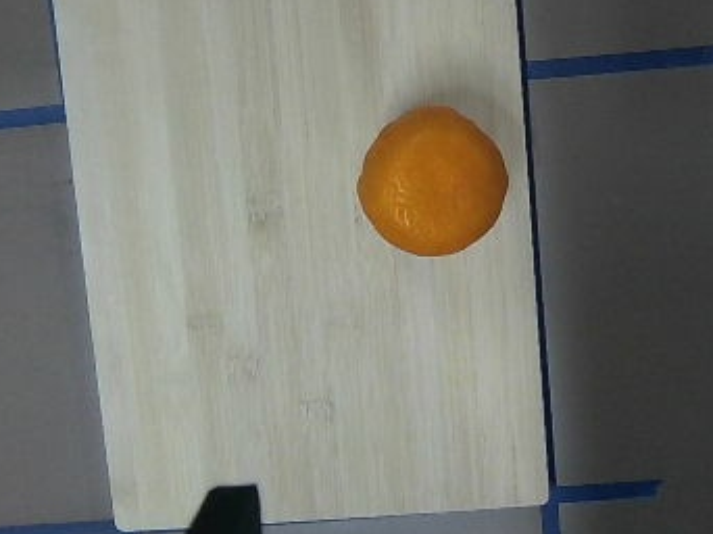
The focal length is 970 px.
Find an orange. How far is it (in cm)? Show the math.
Location: (432, 182)
Edge pixels: (372, 142), (495, 225)
Size in pixels = √((495 - 372)² + (225 - 142)²) = 148 px
Real size ≈ 7.1 cm
Depth = focal length · real size / size in pixels = 970 · 7.1 / 148 = 46.5 cm
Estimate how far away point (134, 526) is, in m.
0.54
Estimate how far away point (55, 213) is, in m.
0.53
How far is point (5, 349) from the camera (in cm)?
53.8
